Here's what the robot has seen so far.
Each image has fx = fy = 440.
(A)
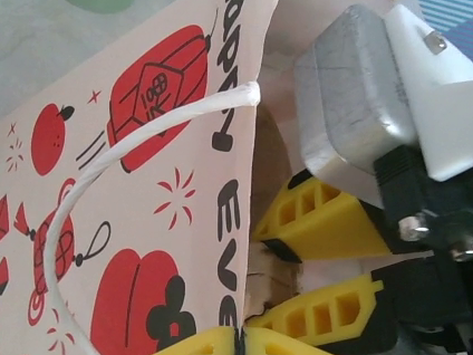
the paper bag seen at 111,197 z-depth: 6.0 inches
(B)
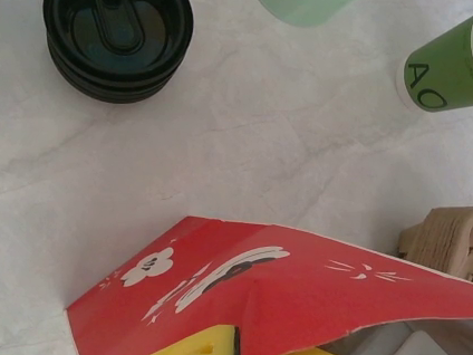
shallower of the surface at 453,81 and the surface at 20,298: the surface at 20,298
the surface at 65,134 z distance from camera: 12.0 inches
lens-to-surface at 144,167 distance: 12.8 inches
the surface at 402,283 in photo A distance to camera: 5.1 inches
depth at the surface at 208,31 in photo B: 14.2 inches
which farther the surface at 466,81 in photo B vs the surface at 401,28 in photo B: the surface at 401,28 in photo B
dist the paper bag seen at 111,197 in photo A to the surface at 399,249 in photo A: 4.8 inches
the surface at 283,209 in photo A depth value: 7.3 inches
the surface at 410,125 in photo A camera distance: 3.4 inches
